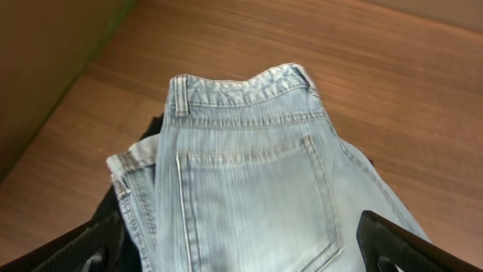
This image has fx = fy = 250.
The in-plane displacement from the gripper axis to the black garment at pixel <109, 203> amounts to 155 millimeters left and 125 millimeters down.
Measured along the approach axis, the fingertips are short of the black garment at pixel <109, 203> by 151 millimeters.
